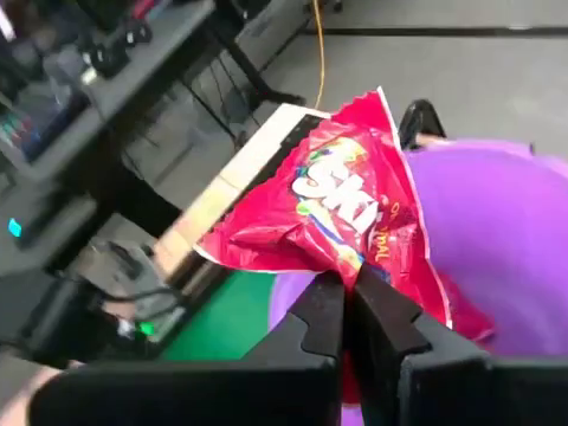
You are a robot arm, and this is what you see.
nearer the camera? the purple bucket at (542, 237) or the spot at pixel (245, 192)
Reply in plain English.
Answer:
Between the purple bucket at (542, 237) and the spot at pixel (245, 192), the one more in the foreground is the purple bucket at (542, 237).
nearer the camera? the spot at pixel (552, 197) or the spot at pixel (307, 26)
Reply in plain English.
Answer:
Between the spot at pixel (552, 197) and the spot at pixel (307, 26), the one more in the foreground is the spot at pixel (552, 197).
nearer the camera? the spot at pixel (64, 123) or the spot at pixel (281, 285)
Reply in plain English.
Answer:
Between the spot at pixel (64, 123) and the spot at pixel (281, 285), the one more in the foreground is the spot at pixel (281, 285).
